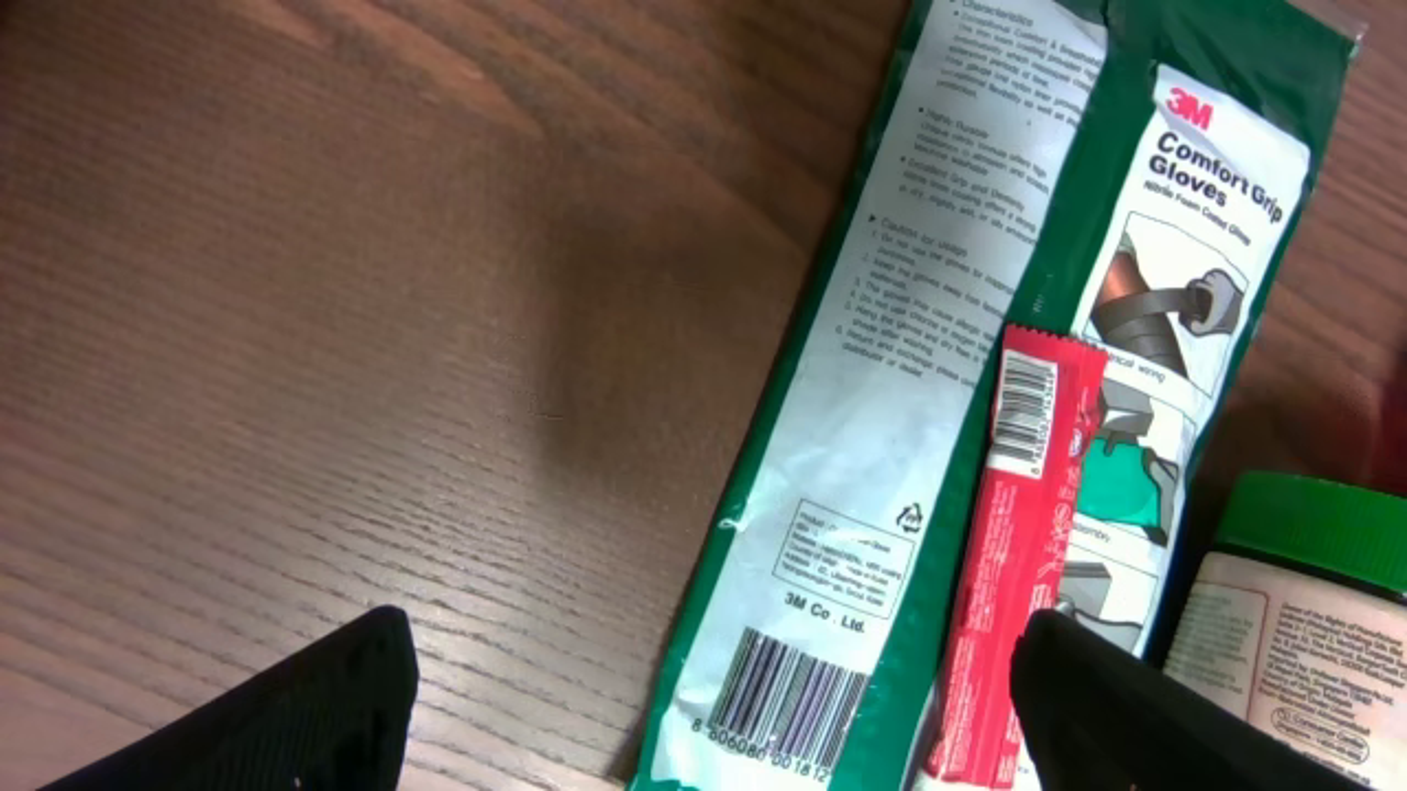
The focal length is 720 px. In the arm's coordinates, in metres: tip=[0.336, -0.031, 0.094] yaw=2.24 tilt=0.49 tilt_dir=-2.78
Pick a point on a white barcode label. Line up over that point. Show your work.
White barcode label: pixel (1027, 374)
Where the gripper would land: (644, 519)
Offset right in the picture ≈ 0.103 m
Offset up in the picture ≈ 0.041 m
Picture right, in the arm's axes = (cos(yaw), sin(yaw)) = (cos(2.24), sin(2.24)) = (-0.620, 0.784)
Picture up, in the arm's axes = (-sin(yaw), cos(yaw)) = (-0.784, -0.620)
Move = offset right × picture right + offset up × picture up = 0.103 × (-0.620, 0.784) + 0.041 × (-0.784, -0.620) = (-0.096, 0.055) m
New position = tip + move = (0.336, -0.031) + (-0.096, 0.055) = (0.240, 0.024) m
Distance to move = √((-0.096)² + 0.055²) = 0.111 m
Lined up already (within 0.02 m)? 0.111 ≥ 0.02, so no
